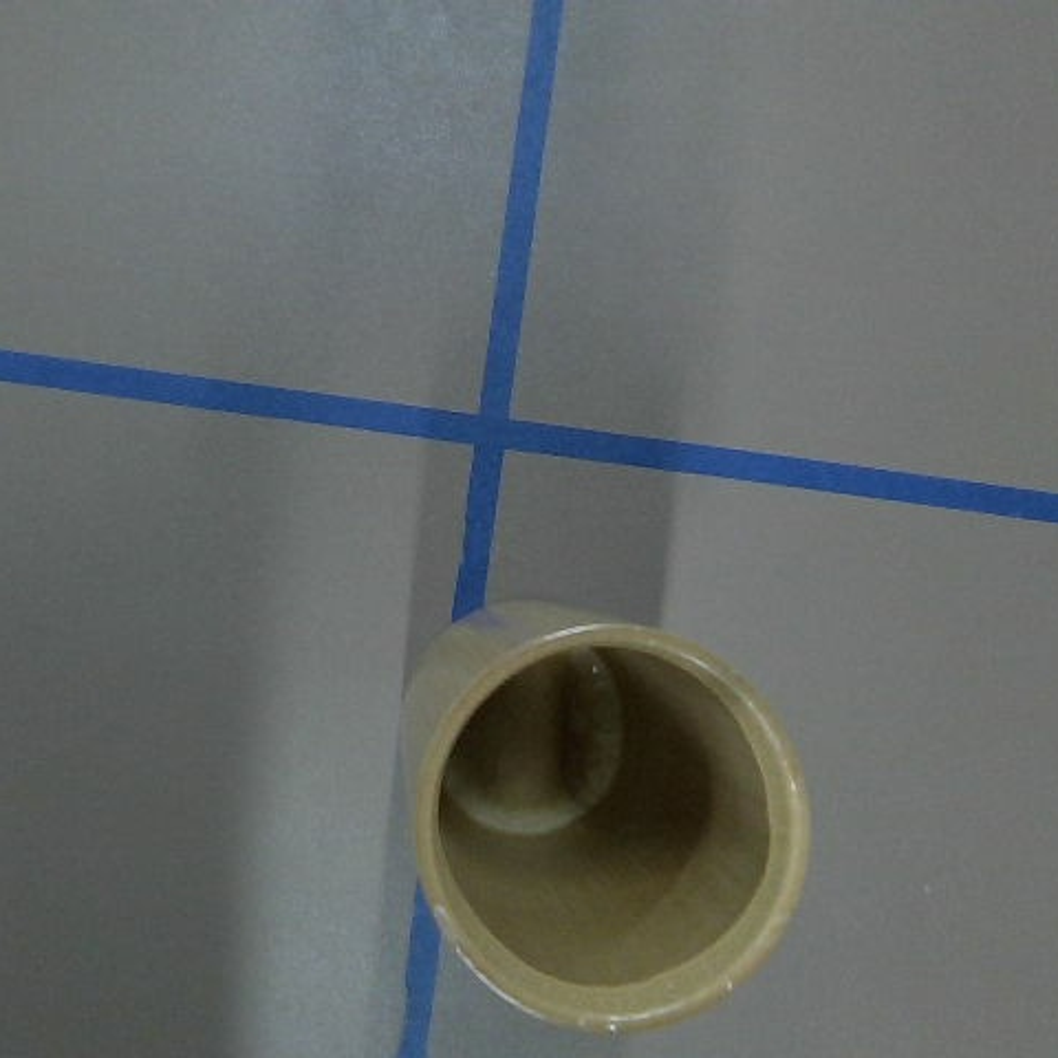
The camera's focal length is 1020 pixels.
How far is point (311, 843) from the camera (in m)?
0.335
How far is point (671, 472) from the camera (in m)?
0.342
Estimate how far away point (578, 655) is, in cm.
32.7
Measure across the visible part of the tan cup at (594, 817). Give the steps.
Physical span: about 8.2 cm
Endpoints: (408, 817), (807, 817)
Span in the image = 807 - 408 = 399 px
